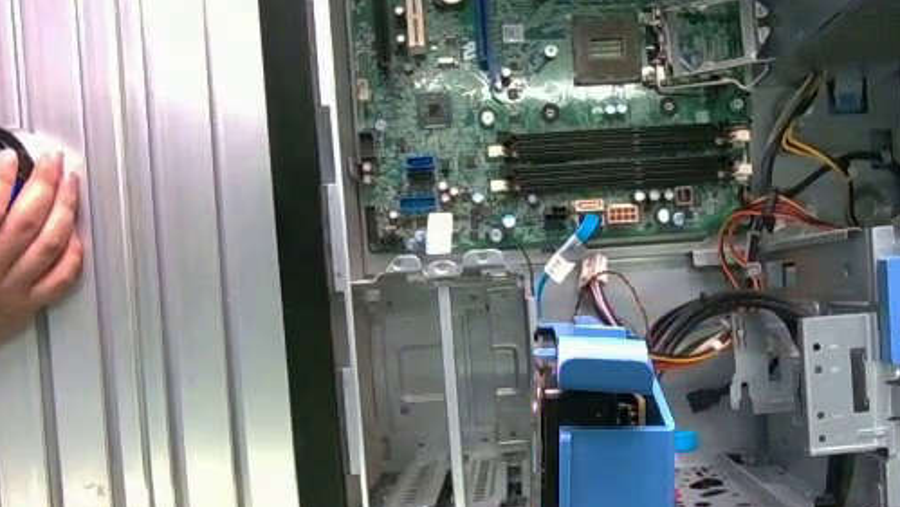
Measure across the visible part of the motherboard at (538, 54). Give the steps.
Real size ≈ 24.6 cm
Endpoints: (353, 62), (757, 45)
Apparent size = √((757 - 353)² + (62 - 45)²) = 404 px
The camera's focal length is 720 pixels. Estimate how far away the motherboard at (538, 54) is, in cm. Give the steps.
Distance = focal length × real size / apparent size = 720 × 24.6 / 404 = 43.8 cm
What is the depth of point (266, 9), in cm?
28.3
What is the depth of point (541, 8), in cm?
44.2
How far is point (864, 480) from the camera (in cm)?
32.5
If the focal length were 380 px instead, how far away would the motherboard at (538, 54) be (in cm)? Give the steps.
Distance = focal length × real size / apparent size = 380 × 24.6 / 404 = 23.1 cm
